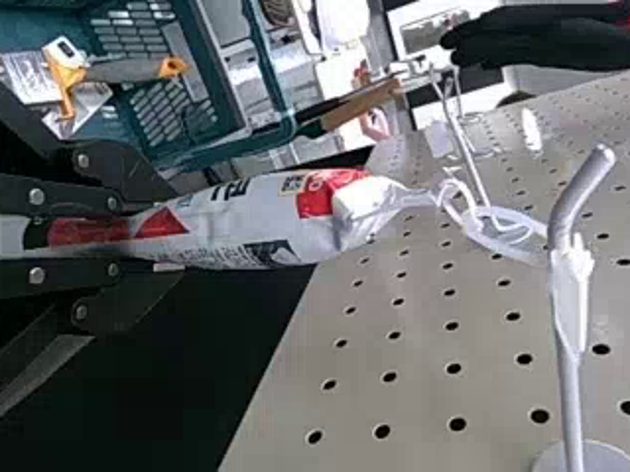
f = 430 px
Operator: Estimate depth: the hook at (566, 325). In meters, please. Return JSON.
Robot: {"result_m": 0.078}
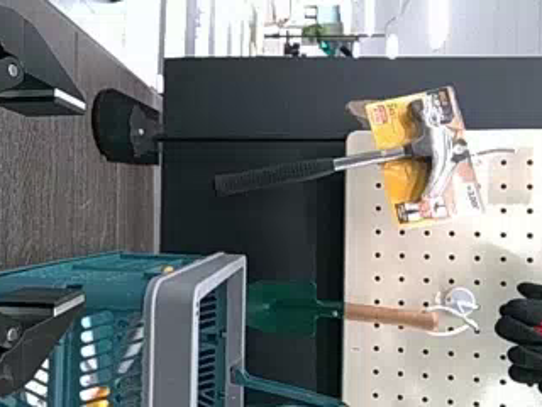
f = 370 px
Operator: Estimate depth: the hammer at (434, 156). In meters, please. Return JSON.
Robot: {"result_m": 0.376}
